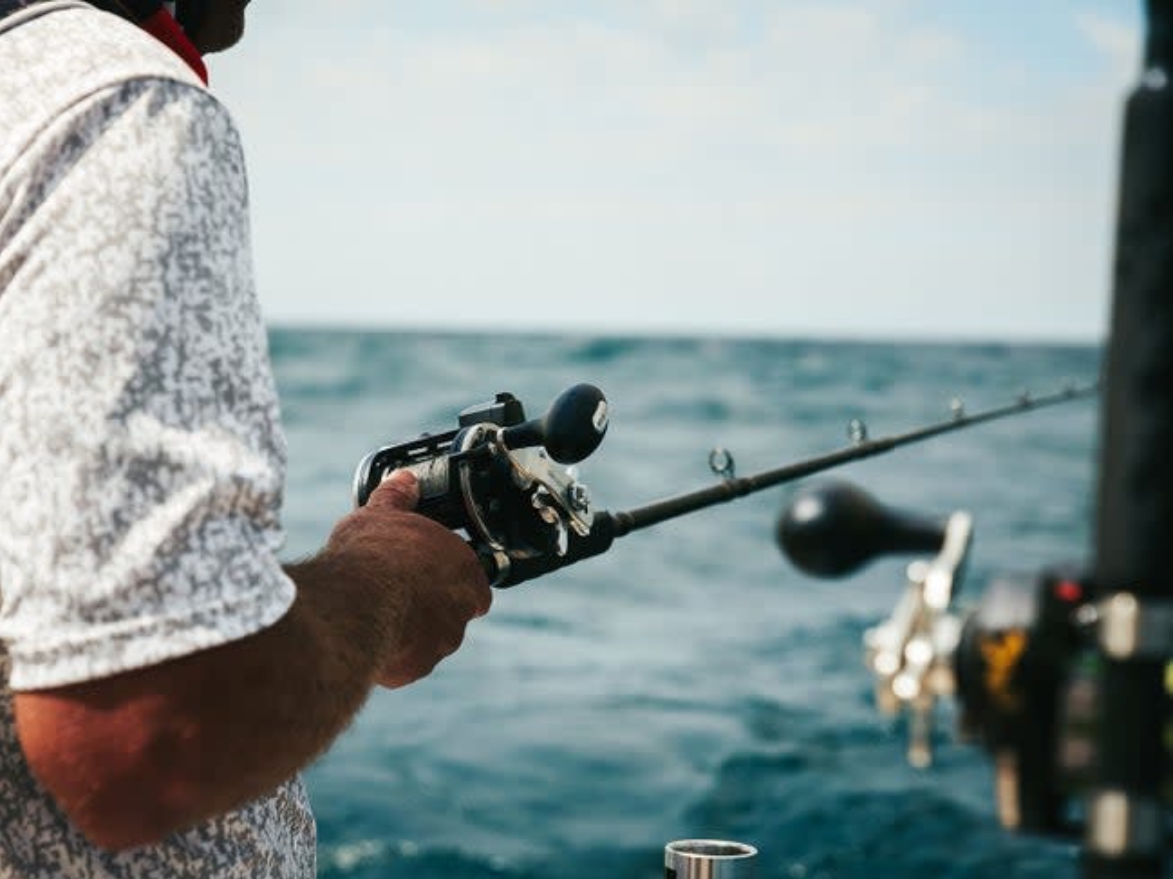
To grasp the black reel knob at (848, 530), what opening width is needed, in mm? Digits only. 35
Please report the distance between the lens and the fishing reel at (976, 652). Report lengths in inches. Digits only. 33.2
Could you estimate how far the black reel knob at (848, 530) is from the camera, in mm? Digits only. 924
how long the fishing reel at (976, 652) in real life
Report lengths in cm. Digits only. 17.0
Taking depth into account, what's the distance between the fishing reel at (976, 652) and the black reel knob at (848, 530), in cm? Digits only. 9.6
